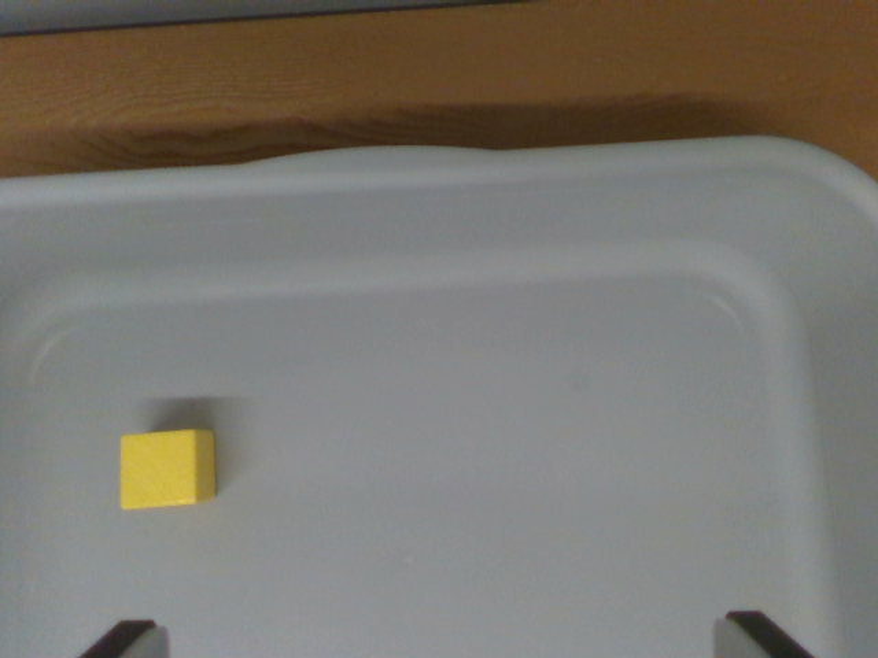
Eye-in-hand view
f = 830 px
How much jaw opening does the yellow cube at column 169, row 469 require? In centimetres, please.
about 5.5 centimetres

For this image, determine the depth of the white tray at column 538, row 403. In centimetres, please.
about 54.9 centimetres

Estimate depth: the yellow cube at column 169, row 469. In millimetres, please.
about 495 millimetres

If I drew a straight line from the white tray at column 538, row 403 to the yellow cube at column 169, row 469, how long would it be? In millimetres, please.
about 232 millimetres

